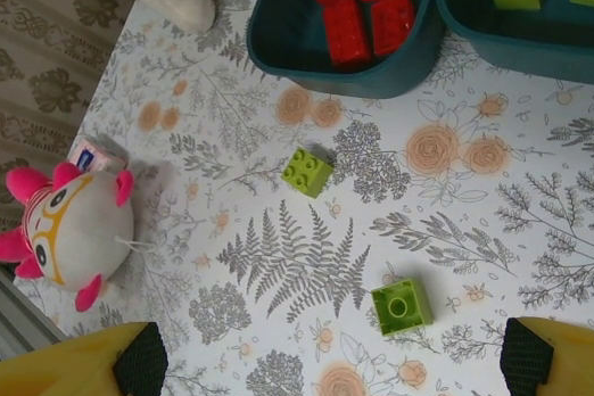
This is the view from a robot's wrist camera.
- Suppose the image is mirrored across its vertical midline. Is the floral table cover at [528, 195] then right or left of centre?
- left
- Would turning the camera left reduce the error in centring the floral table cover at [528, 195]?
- no
